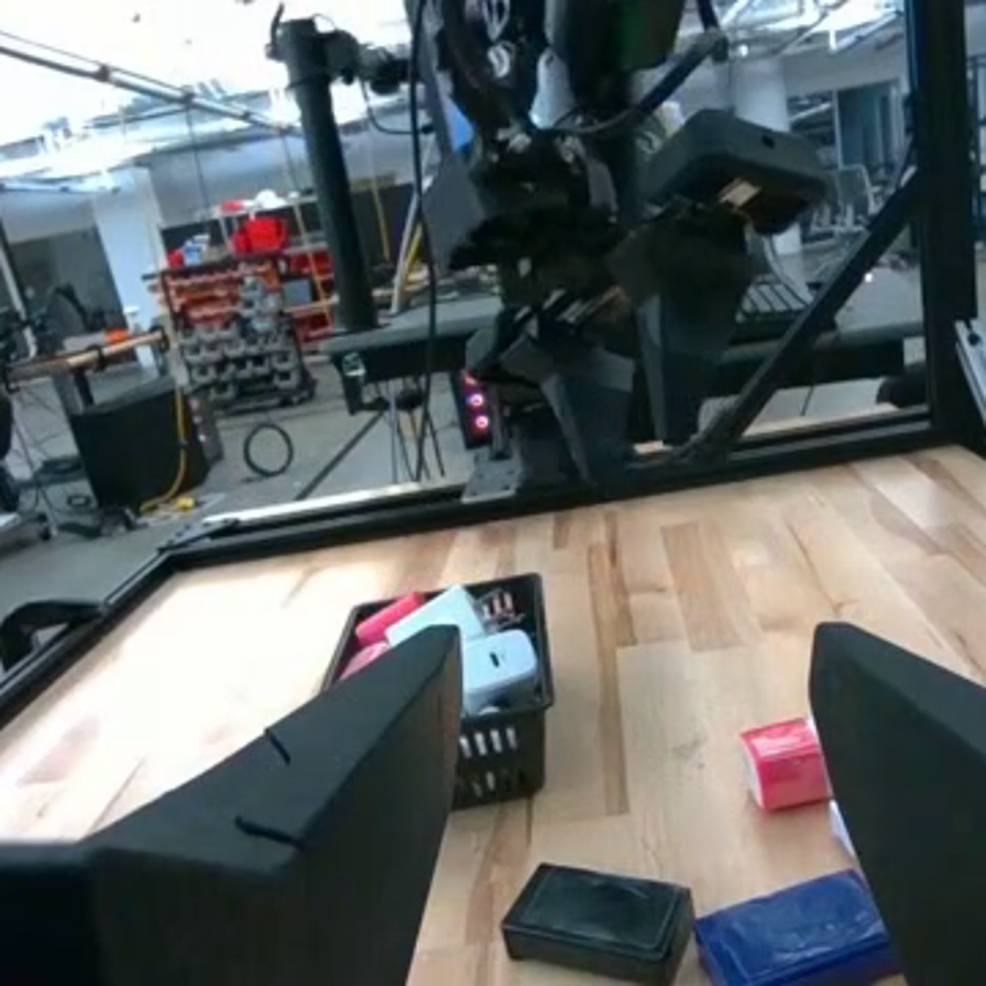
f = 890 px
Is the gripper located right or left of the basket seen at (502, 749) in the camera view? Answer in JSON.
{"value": "right"}

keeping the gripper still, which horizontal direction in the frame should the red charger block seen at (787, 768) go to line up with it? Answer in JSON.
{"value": "left"}

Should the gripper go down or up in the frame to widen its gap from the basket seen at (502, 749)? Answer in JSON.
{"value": "up"}

